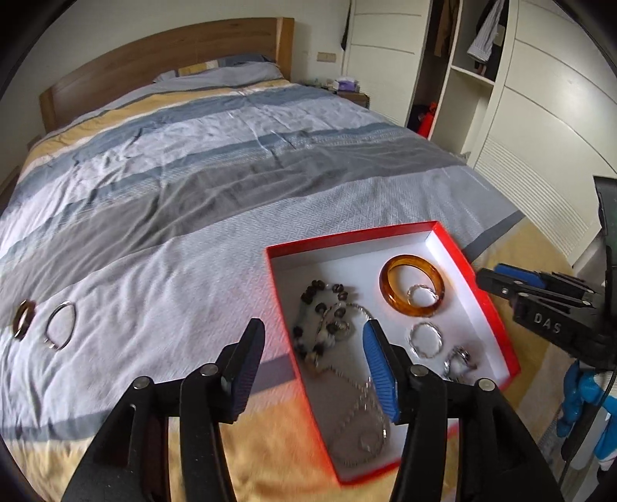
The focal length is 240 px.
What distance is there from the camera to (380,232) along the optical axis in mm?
242

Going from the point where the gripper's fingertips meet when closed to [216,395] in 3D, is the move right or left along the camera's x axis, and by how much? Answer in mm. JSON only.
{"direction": "left", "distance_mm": 32}

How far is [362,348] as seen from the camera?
7.81 inches

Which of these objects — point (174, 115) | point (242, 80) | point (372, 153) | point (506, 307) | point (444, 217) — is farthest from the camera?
point (242, 80)

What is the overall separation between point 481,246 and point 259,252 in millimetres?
305

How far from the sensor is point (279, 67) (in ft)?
4.039

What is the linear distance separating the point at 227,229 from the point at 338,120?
1.703 ft

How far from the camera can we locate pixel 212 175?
0.354 m

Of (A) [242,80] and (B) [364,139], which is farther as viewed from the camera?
(A) [242,80]

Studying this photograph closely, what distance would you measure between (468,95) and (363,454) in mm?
1833

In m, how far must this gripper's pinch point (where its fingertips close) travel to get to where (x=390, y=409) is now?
0.071

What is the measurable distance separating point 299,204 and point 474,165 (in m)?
1.184

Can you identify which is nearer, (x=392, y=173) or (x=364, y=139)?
(x=392, y=173)

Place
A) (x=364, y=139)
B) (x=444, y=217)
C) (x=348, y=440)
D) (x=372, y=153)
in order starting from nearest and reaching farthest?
(x=348, y=440) → (x=444, y=217) → (x=372, y=153) → (x=364, y=139)

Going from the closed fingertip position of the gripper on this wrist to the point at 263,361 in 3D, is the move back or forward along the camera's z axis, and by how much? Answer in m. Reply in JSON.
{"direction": "forward", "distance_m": 0.053}

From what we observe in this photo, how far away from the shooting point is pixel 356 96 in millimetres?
1379

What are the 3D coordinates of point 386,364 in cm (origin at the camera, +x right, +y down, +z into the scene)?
(2.7, 3.8, 8.0)

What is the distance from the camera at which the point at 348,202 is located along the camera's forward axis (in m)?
0.314

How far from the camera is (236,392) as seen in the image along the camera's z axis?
69mm

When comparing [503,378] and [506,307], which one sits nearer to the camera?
[503,378]

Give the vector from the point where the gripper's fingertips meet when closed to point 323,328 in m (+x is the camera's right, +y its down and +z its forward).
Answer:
(0.009, 0.023, 0.075)

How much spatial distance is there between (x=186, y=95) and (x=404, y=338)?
129.3 cm

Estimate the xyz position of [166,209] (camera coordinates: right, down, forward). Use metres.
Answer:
(-0.217, -0.079, 0.295)

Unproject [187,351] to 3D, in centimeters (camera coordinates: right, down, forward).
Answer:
(-11.2, 7.8, 17.8)

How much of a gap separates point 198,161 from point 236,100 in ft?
1.905

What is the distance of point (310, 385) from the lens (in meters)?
0.174

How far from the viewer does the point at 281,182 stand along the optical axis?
1.123 ft
